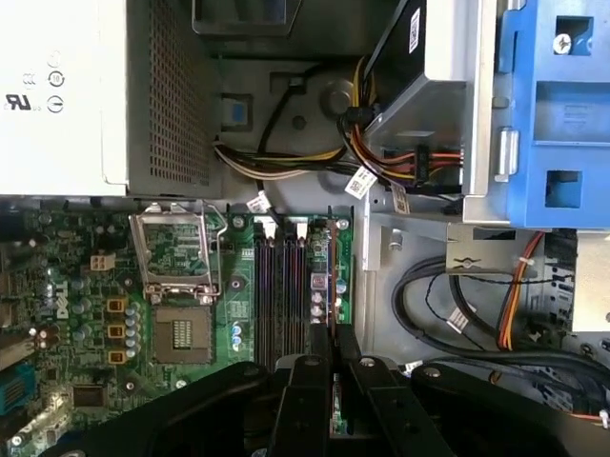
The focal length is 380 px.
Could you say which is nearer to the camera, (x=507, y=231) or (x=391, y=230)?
(x=507, y=231)

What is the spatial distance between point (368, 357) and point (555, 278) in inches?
8.57

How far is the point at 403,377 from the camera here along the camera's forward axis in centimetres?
10.8

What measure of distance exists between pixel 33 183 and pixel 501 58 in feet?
0.490

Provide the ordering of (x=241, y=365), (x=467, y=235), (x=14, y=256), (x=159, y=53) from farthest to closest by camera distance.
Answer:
1. (x=14, y=256)
2. (x=467, y=235)
3. (x=159, y=53)
4. (x=241, y=365)

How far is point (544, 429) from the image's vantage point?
3.10 inches

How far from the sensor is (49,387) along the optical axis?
26.6 centimetres

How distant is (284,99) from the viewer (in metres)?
0.264

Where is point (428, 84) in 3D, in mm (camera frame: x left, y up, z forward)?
(-39, 48, 120)

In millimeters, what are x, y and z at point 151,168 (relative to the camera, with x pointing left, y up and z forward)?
(56, 23, 135)

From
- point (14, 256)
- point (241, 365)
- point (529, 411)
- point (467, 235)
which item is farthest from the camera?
point (14, 256)

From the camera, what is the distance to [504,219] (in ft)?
0.391

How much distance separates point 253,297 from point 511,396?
0.194 metres

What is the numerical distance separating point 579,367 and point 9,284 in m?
0.380

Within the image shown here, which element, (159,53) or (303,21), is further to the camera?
(303,21)

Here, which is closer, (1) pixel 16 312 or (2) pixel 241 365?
(2) pixel 241 365

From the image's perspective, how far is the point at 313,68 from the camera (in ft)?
0.859

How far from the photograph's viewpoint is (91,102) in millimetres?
114

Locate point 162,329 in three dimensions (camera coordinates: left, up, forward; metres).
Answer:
(0.101, -0.068, 0.263)

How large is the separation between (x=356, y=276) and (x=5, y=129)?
218 millimetres

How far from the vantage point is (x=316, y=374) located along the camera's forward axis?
4.23 inches

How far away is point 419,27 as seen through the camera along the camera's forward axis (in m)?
0.122

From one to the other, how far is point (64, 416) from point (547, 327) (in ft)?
1.175
